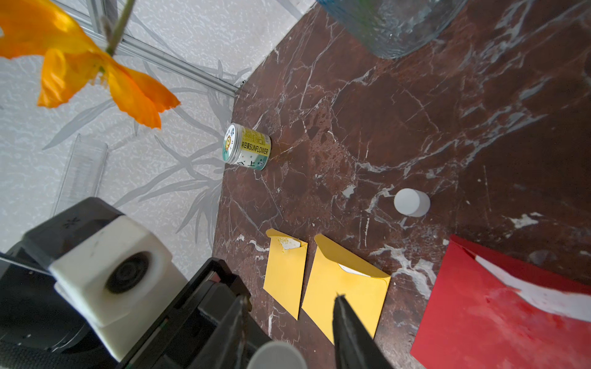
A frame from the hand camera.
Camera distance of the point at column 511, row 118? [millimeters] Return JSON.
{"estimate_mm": 163}
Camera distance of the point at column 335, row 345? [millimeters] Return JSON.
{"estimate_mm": 88}
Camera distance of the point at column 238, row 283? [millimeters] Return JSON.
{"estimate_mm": 184}
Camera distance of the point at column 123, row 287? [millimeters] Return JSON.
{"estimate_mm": 97}
